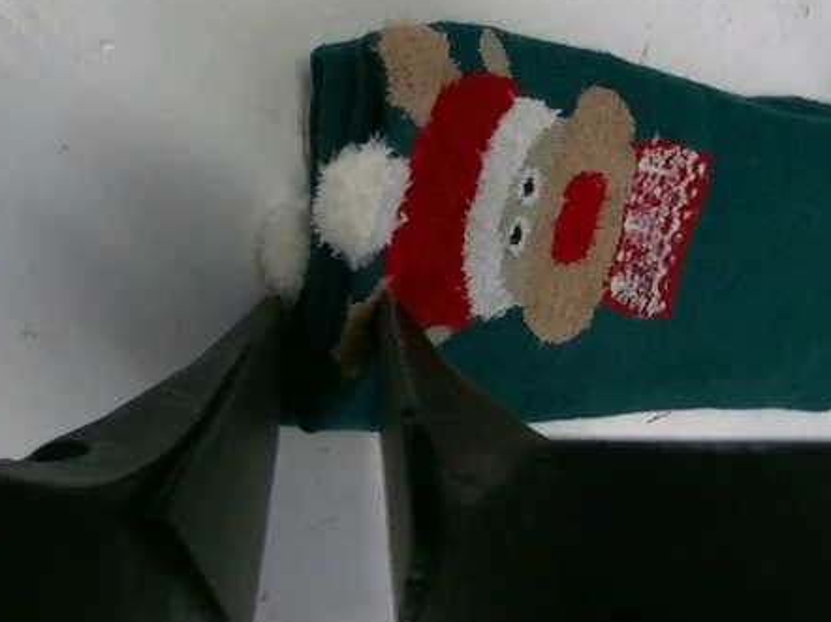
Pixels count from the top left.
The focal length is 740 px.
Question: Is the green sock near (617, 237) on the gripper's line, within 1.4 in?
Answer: no

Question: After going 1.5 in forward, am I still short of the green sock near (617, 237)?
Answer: no

